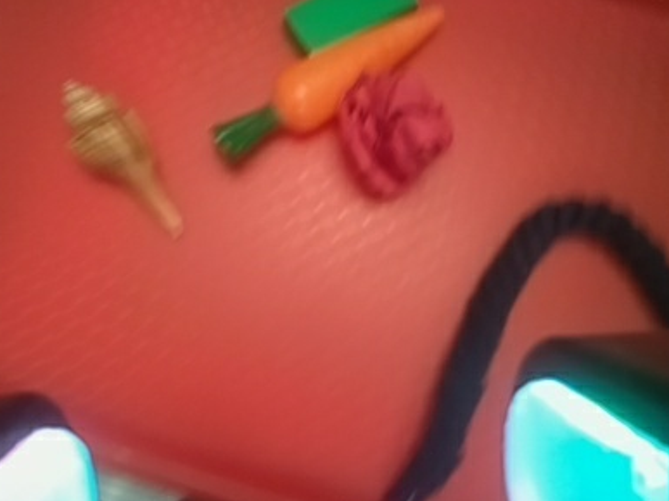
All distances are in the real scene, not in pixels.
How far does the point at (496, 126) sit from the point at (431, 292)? 8.7 cm
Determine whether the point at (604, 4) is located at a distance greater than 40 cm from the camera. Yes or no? no
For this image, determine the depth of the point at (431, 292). 26.5 cm
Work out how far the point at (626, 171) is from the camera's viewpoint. 27.6 cm
